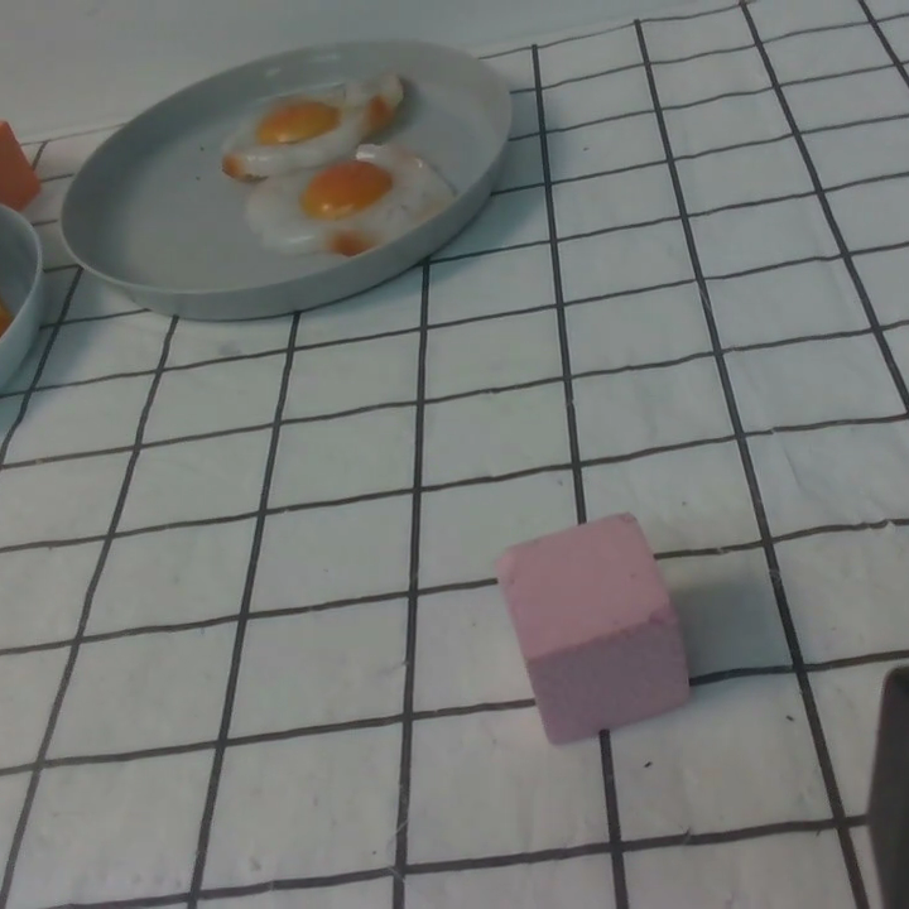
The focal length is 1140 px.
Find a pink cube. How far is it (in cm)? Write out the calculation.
Pixel: (583, 588)
Edge pixels: (567, 530), (626, 723)
Apparent size = √((626 - 567)² + (723 - 530)²) = 202 px
Physical size ≈ 4.7 cm
Distance = focal length × physical size / apparent size = 1140 × 4.7 / 202 = 26.5 cm
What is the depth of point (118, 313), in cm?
43.8
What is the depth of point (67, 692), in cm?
30.9
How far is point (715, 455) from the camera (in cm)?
32.3
